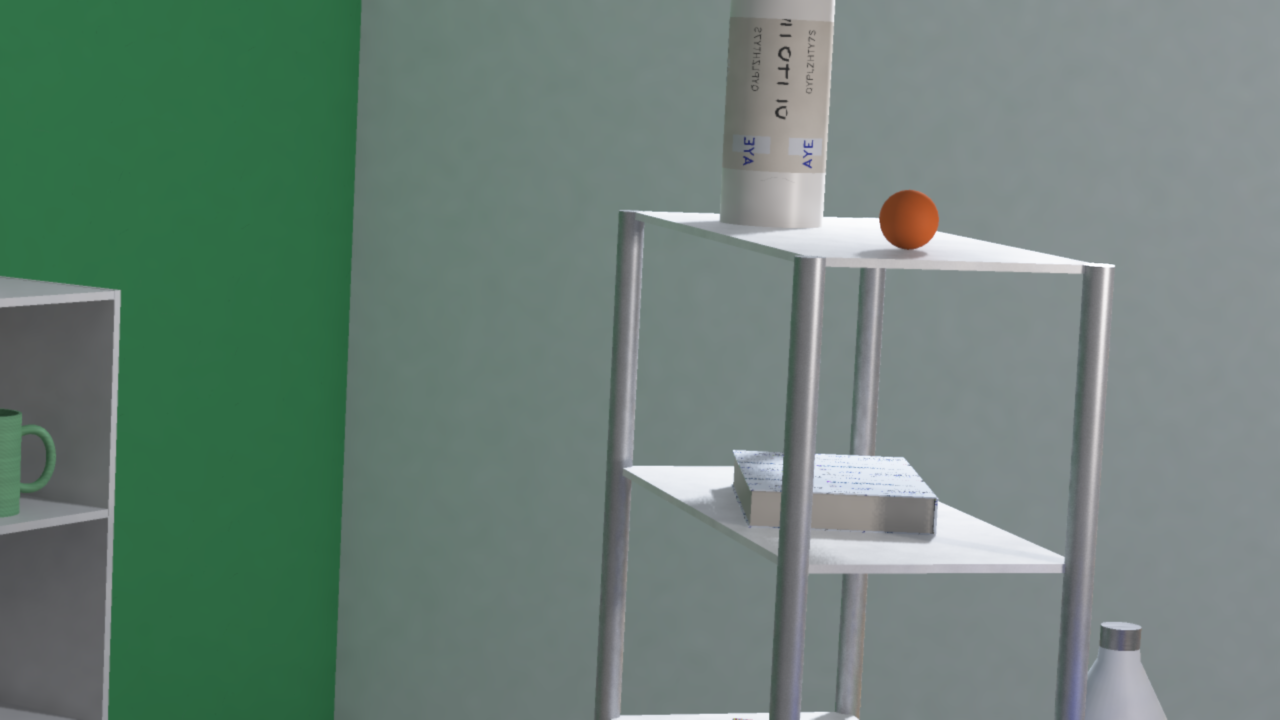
In terms of distance to the camera, which is greater: the spot at pixel (1027, 664) or the book at pixel (840, 493)? Reply in plain English.
The spot at pixel (1027, 664) is deeper.
Give the depth of the ball at pixel (908, 219) relative to the camera. [meters] Reply in plain English.
Estimated at 1.94 m.
The spot at pixel (804, 39) — depth (meters)? Reply in plain English.
Close to 2.12 m.
What is the distance between the camera and the spot at pixel (788, 559) (meters)? Reply in plain English.
It's about 1.86 m away.
Is the spot at pixel (279, 375) more remote from the camera than the spot at pixel (1086, 569)? Yes or no?
Yes
how far is it the ball at pixel (908, 219) to the book at pixel (840, 493)
[meters] Reply in plain English.
~0.20 m
Give the depth of the spot at pixel (505, 448) relative to the camera. [meters] Reply in plain English.
Looks like 5.58 m.
Judging from the image, how far is the spot at pixel (804, 39) from the spot at pixel (788, 559) (meters)? Reply in plain English.
It comes to 0.44 m.
